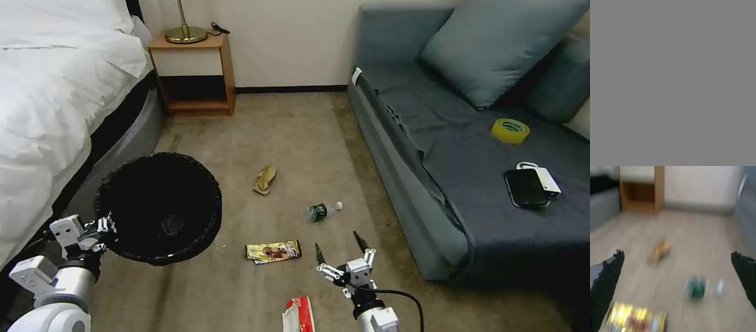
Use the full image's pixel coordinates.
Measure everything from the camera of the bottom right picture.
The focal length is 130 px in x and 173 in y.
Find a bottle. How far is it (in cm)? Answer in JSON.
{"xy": [697, 287], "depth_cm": 51.2}
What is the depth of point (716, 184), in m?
1.42
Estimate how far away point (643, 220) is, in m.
1.29
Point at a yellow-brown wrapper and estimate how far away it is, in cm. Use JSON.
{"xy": [636, 323], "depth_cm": 45.1}
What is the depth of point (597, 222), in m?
1.08
